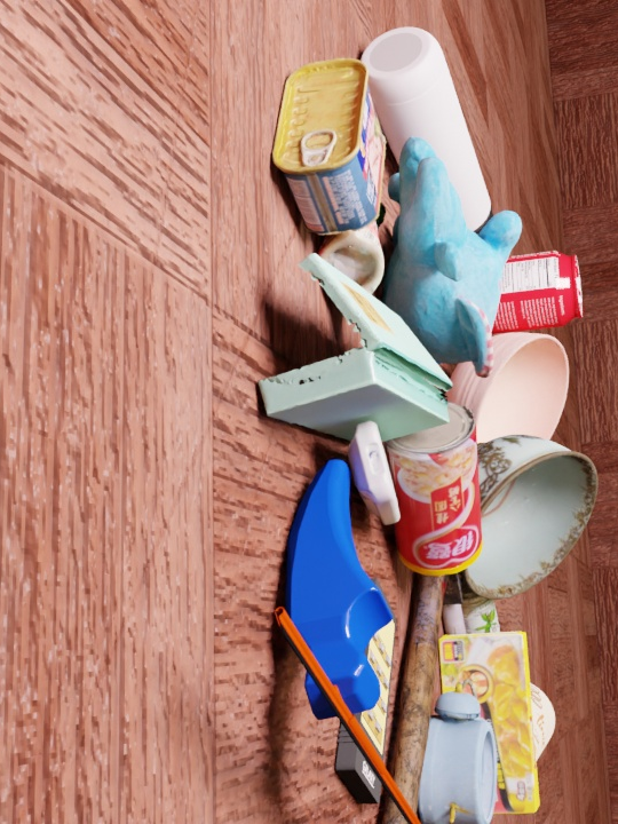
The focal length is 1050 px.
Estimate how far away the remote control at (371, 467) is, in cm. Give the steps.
Edge pixels: (361, 423), (388, 525)
Physical span parallel to the image plane ≈ 6.8 cm
Span in pixels = √((388 − 361)² + (525 − 423)²) = 106 px
Distance from the camera = focal length × physical span / span in pixels = 1050 × 6.8 / 106 = 67.4 cm
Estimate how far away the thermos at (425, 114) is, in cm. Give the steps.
Edge pixels: (407, 27), (472, 230)
Physical span parallel to the image plane ≈ 18.8 cm
Span in pixels = √((472 − 407)² + (230 − 27)²) = 213 px
Distance from the camera = focal length × physical span / span in pixels = 1050 × 18.8 / 213 = 92.7 cm
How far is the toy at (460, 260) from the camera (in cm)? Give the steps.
Edge pixels: (411, 138), (485, 375)
Physical span parallel to the image plane ≈ 19.2 cm
Span in pixels = √((485 − 411)² + (375 − 138)²) = 248 px
Distance from the camera = focal length × physical span / span in pixels = 1050 × 19.2 / 248 = 81.3 cm
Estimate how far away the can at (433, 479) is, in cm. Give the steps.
Edge pixels: (450, 402), (468, 566)
Physical span parallel to the image plane ≈ 12.2 cm
Span in pixels = √((468 − 450)² + (566 − 402)²) = 165 px
Distance from the camera = focal length × physical span / span in pixels = 1050 × 12.2 / 165 = 77.6 cm
